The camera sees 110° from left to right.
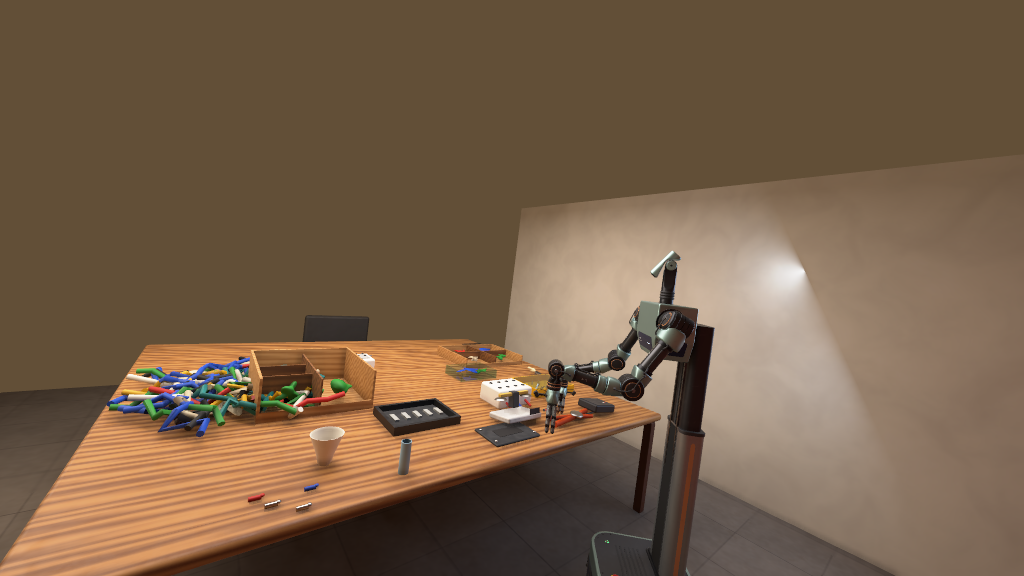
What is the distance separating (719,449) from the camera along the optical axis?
3.06 m

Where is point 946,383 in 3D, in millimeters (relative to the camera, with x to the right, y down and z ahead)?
(2614, 575, 2158)

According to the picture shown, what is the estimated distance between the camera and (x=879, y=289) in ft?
7.89

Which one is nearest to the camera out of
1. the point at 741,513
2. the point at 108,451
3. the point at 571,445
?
the point at 108,451

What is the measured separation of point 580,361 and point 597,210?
1803mm

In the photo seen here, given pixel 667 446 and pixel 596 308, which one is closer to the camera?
pixel 667 446

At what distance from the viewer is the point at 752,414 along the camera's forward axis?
290.2cm

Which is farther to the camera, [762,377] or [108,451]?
[762,377]

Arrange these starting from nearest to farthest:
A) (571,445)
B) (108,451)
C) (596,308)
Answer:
(108,451), (571,445), (596,308)

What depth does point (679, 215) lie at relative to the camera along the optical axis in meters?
3.49

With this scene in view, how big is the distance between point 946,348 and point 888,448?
0.71 m

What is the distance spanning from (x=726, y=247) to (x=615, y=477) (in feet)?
7.22

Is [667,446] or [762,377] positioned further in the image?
[762,377]

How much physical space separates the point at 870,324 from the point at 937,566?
1.44 m

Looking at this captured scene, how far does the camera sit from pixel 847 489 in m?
2.45

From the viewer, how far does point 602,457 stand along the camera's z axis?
335.1 cm

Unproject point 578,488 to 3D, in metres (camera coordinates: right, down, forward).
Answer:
(0.517, 1.558, 2.788)

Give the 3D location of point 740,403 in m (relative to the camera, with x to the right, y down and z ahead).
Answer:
(1.893, 0.957, 2.972)

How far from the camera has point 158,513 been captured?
3.564 feet

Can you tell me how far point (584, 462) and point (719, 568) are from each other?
1.23 metres

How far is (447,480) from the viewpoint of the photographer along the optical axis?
1459 mm

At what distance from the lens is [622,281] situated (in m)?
3.92

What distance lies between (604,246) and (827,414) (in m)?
2.40
